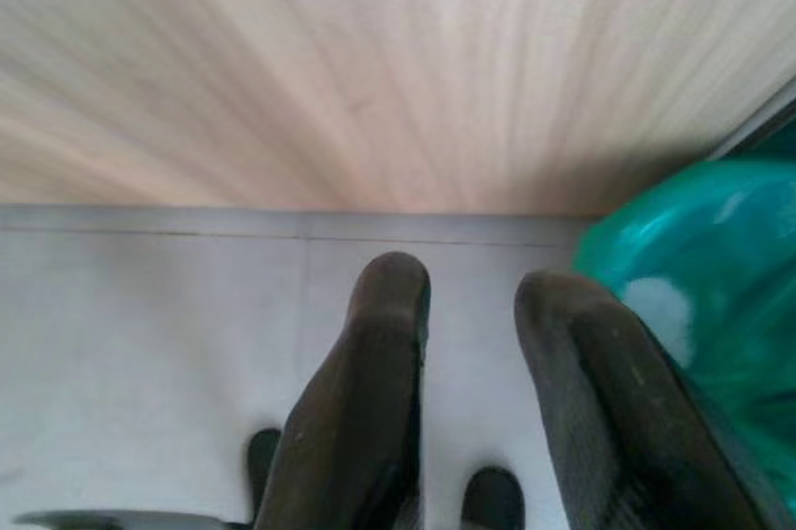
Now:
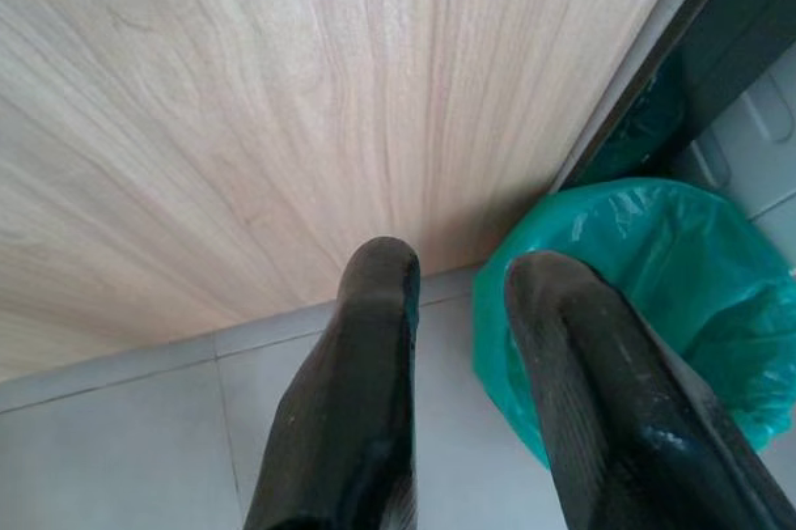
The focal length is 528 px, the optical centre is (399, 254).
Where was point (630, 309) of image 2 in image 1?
on the gripper
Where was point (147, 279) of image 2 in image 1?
[252, 142]
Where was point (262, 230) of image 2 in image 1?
[371, 121]
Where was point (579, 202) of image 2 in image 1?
[739, 179]
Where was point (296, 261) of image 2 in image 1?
[401, 162]
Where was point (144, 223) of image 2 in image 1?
[253, 82]
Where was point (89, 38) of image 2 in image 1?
out of view
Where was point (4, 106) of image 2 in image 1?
out of view
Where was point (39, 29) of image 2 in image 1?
out of view
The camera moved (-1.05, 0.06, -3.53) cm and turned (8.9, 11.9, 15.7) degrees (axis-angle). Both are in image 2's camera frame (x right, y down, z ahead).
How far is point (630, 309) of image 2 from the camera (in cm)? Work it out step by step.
Match in image 1: it moves with the camera, so can't triangulate
Depth by eye: about 7.0 cm
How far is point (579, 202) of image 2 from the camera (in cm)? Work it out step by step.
Match in image 1: (739, 179)
Lens distortion: small
Corrected for the turn = (739, 179) rotated by (-8.9, -11.9, -15.7) degrees = (579, 199)
Disparity in y = 199 - 202 = -3 px, too small to triangulate
Depth by eye: about 46.3 cm
